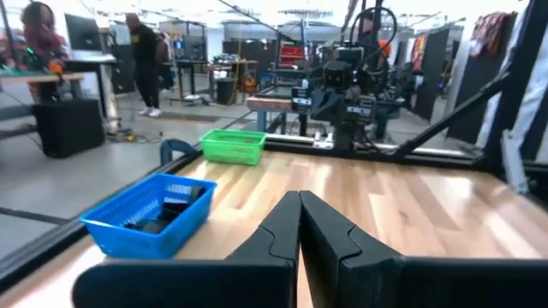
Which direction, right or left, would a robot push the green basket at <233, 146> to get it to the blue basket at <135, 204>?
Left

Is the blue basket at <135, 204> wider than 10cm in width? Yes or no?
Yes

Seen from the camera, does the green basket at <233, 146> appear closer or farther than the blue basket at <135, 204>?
Farther

